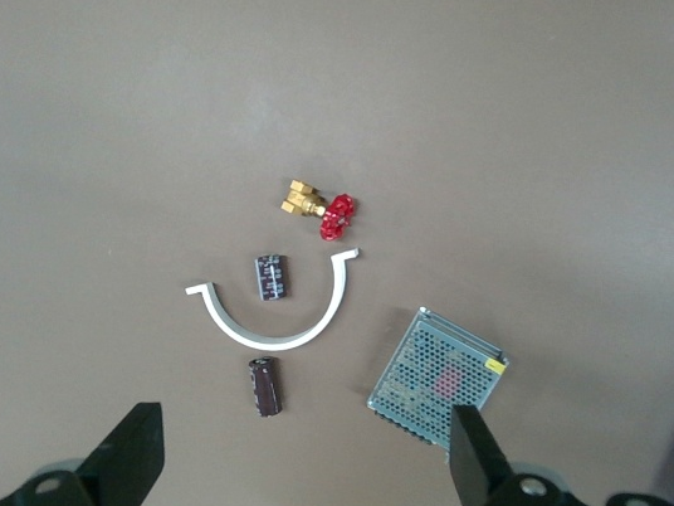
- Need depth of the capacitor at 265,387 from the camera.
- Around 551 mm
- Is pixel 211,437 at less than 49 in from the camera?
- Yes
